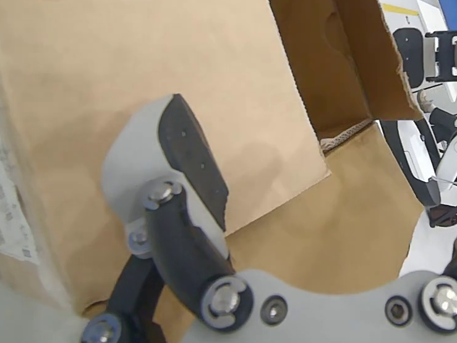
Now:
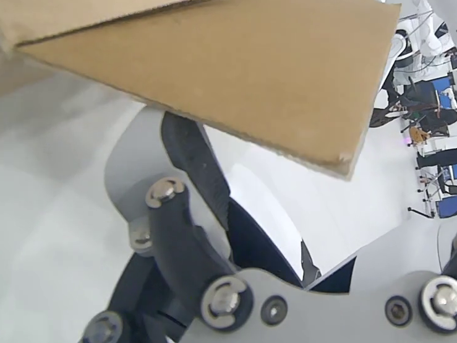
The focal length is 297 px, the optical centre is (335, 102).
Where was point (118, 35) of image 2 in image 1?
hidden
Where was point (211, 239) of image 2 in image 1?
on the gripper
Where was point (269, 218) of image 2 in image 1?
hidden
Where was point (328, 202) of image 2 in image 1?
hidden
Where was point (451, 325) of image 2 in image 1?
on the gripper
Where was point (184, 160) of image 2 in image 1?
on the gripper
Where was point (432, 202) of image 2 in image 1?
out of view
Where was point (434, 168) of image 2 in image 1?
out of view
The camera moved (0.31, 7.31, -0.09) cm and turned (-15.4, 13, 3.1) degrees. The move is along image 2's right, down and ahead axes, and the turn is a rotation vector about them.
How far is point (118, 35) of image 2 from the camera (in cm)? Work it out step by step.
In image 1: hidden, so can't triangulate
Depth ≈ 12.0 cm
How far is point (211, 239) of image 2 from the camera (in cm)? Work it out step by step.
In image 1: it moves with the camera, so can't triangulate
Depth ≈ 8.0 cm
